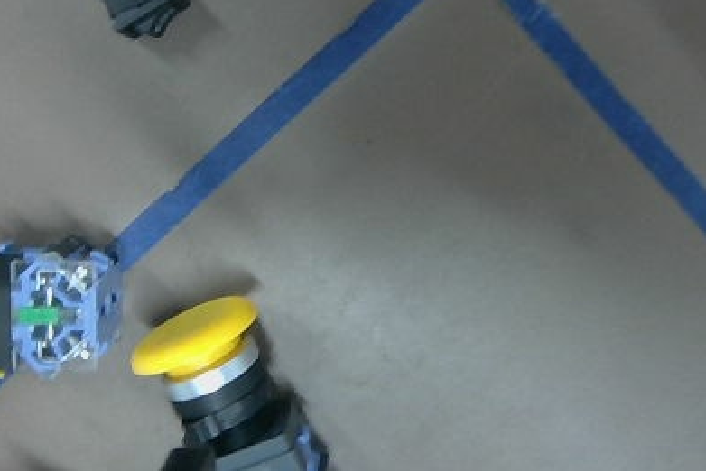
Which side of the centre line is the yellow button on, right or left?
left
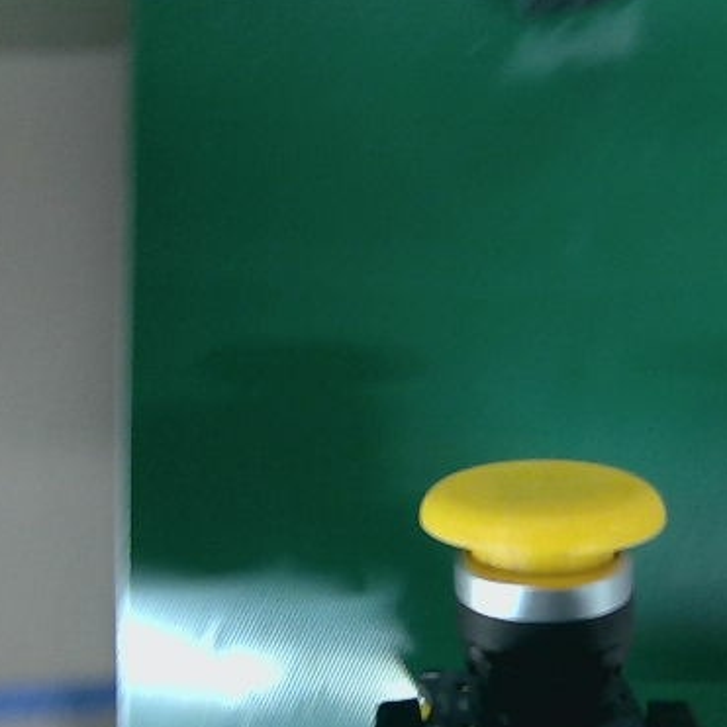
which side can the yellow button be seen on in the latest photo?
right
